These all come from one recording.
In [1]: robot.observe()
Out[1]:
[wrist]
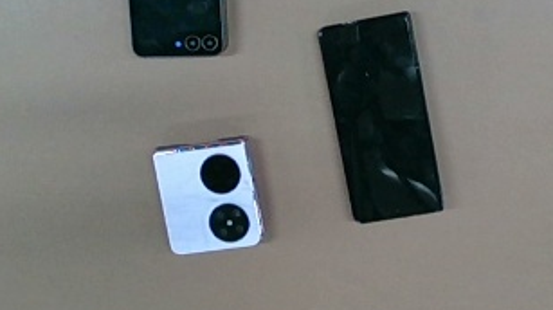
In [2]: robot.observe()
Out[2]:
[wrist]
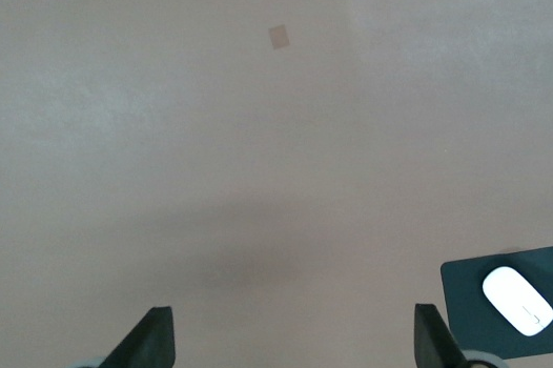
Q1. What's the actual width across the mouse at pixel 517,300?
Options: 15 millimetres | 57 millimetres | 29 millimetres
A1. 57 millimetres

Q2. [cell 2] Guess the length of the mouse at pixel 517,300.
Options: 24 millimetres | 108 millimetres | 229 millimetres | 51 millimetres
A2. 108 millimetres

